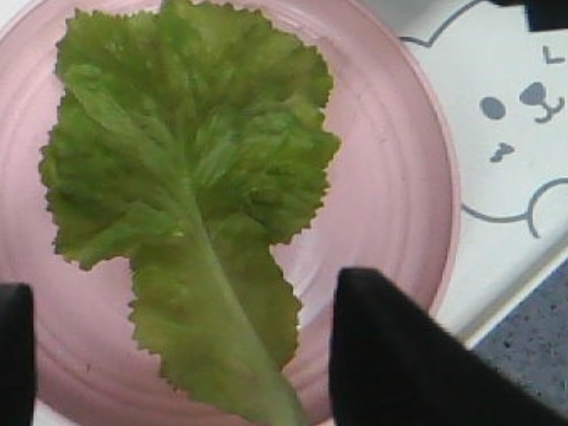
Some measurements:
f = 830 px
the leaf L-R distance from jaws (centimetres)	right: 0.7
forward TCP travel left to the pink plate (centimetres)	19.6
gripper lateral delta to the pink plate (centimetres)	right: 8.9
